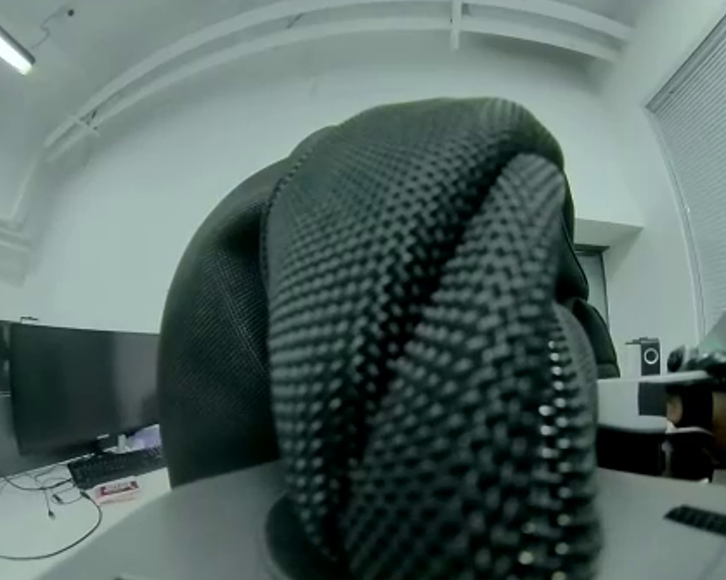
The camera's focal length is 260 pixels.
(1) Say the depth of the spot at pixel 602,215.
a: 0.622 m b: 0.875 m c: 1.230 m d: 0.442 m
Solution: b: 0.875 m
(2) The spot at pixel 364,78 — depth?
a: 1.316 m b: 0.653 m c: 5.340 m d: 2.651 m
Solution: a: 1.316 m
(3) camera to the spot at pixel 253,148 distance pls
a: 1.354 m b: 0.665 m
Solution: a: 1.354 m
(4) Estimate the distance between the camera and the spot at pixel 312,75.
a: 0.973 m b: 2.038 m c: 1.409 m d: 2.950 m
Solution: c: 1.409 m
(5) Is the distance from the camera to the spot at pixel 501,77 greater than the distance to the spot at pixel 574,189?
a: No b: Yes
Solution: b: Yes
